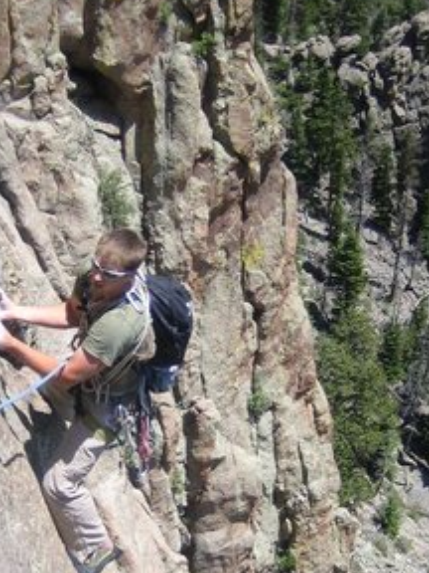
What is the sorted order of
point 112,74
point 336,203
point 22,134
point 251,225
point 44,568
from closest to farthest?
point 44,568, point 22,134, point 112,74, point 251,225, point 336,203

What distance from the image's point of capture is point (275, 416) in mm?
15616

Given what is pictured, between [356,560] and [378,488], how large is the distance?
6.08 m

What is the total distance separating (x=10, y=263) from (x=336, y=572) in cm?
1171

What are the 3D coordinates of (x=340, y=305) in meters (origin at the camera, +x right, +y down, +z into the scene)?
(6.67, 1.05, 53.42)

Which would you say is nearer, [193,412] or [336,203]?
[193,412]

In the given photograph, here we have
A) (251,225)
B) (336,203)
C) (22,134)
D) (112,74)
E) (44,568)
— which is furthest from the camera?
(336,203)

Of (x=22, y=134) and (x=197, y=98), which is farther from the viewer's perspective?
(x=197, y=98)

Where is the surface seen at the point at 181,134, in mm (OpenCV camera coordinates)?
(-425, -1906, 12911)

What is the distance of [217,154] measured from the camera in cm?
1368

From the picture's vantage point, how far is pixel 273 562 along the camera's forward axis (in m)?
15.9

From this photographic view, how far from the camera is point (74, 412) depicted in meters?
6.51

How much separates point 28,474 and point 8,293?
4.51ft

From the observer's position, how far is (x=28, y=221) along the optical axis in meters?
8.27

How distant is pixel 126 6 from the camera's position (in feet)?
38.9

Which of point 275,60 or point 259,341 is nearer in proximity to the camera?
point 259,341

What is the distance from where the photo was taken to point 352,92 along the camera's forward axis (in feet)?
219

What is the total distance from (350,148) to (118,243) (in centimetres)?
5714

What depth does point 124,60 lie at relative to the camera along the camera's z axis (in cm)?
1211

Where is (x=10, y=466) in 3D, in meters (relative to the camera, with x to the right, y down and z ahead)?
(-1.23, 1.08, 5.87)

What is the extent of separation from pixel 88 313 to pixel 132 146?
269 inches

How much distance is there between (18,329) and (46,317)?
11.5 inches

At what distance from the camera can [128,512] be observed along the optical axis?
801 centimetres
